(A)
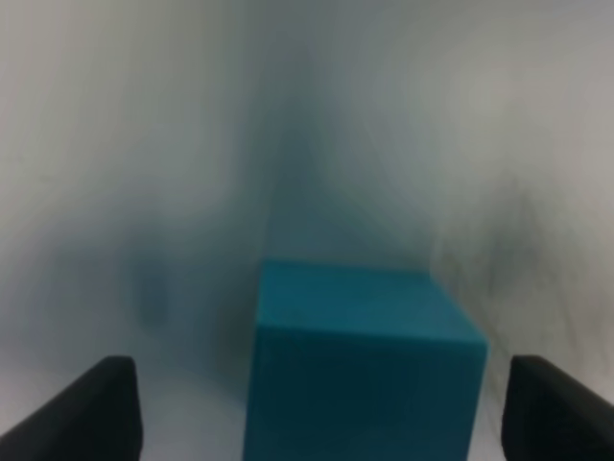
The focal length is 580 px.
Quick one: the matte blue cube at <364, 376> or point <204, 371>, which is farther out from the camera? point <204, 371>
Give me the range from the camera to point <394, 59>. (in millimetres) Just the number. 117
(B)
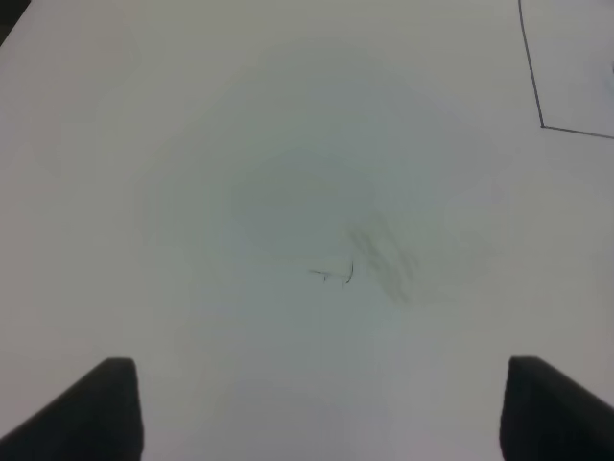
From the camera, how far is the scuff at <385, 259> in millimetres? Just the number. 408
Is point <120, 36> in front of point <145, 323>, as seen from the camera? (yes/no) No
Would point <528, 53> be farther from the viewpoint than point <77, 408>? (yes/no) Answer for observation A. Yes
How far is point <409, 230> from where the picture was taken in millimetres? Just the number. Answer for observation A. 123
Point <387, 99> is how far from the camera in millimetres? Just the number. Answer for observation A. 118
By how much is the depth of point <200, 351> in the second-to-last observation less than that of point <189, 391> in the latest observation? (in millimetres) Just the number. 209
